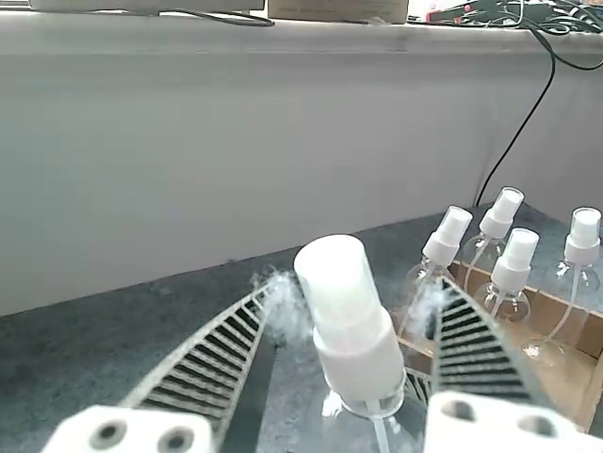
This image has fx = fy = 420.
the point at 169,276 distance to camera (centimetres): 49.5
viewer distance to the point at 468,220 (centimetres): 31.5
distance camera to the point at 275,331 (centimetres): 11.6
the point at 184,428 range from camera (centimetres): 7.8
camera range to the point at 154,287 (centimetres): 47.4
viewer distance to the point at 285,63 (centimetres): 45.4
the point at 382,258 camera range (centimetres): 54.6
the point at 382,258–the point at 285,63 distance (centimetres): 26.2
